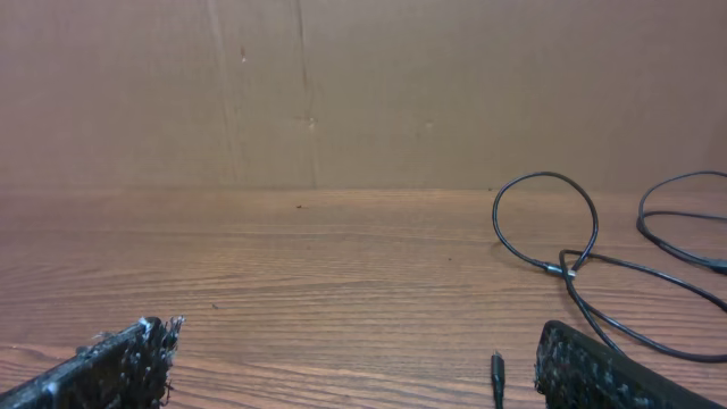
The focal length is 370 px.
Counting only the direction the gripper points, the black plug near [498, 362] is ahead of the jaw tips by 15.0 cm.
Aligning the TCP with the black plug near [498, 362] requires a shift to the right.
In the wrist camera image, the vertical offset of the black plug near [498, 362] from the gripper's pointing line is 17.6 cm down.
